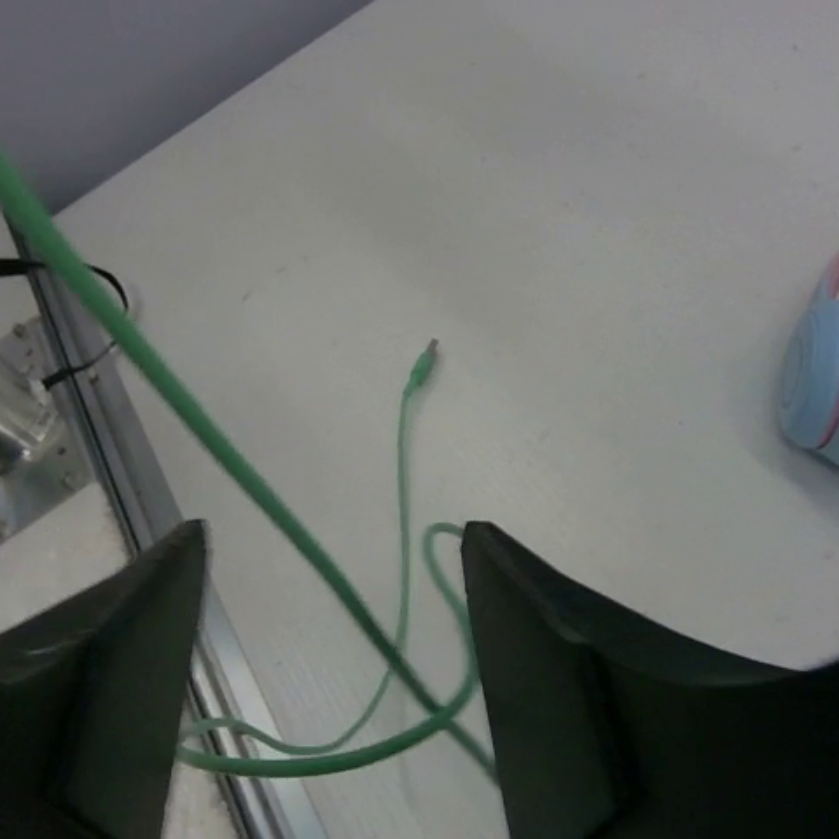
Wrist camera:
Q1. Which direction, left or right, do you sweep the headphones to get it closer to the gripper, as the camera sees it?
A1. left

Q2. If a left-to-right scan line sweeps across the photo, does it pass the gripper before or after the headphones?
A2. before

